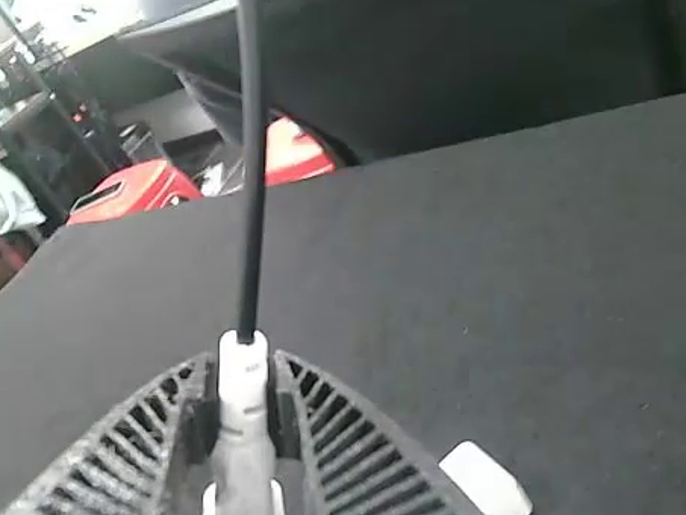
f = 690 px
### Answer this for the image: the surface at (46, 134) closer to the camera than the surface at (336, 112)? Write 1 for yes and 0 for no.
0

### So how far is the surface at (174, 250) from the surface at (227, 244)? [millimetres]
76

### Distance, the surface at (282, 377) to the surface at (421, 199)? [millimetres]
379

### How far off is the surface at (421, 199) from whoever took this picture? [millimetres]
489

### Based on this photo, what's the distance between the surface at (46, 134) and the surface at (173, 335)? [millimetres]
1926

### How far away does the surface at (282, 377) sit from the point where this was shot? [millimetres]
120

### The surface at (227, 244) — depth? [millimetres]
588

